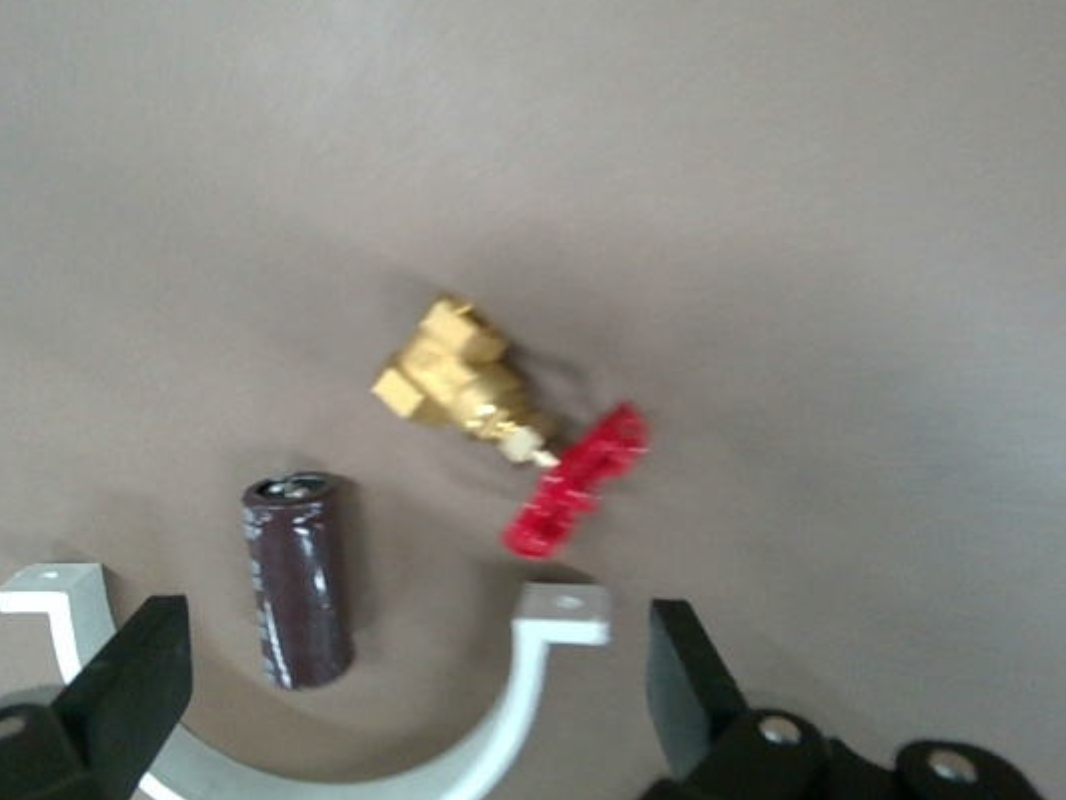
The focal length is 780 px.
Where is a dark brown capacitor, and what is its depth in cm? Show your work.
Pixel: (297, 576)
Endpoints: (290, 474), (306, 688)
Apparent size = sqrt((306 - 290)**2 + (688 - 474)**2) = 215 px
True size ~ 6.6 cm
Depth = focal length * true size / apparent size = 780 * 6.6 / 215 = 23.9 cm
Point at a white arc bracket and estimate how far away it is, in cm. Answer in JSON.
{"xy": [491, 730], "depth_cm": 24.2}
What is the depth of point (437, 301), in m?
0.24
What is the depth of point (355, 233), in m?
0.24
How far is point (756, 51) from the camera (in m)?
0.21
